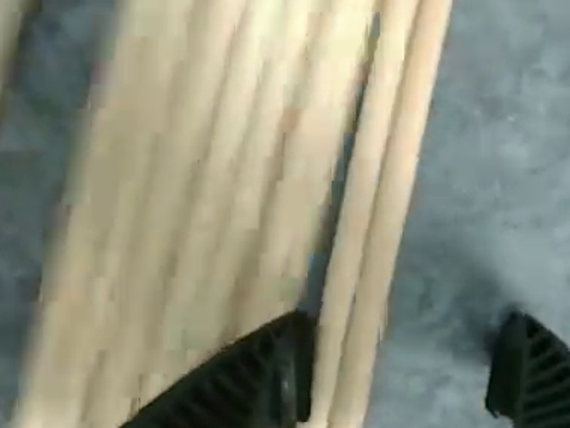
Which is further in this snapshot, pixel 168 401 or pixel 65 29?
pixel 65 29

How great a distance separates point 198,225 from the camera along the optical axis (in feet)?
0.40

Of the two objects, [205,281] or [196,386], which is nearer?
[196,386]

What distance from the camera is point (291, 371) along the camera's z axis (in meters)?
0.11

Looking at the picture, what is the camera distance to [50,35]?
0.12 metres

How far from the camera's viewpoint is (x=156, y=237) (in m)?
0.12

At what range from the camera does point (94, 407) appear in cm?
12.5

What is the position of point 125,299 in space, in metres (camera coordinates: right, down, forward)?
(-0.028, 0.015, 0.123)

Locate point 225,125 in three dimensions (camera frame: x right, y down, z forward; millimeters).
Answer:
(-10, -15, 118)

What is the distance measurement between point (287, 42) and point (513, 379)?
0.07 meters

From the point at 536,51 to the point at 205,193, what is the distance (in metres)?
0.06

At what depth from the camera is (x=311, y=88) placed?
0.12 m

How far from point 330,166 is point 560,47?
4.5 cm

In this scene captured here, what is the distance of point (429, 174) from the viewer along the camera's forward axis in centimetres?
11.8

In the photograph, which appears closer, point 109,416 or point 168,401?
point 168,401

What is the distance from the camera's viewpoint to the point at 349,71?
0.382 feet

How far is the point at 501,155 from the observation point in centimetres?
11.6

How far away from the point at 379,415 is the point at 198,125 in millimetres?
61

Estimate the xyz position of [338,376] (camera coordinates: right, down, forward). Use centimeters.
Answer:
(1.0, 2.9, 12.3)

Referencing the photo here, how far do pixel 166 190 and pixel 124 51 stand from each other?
24mm
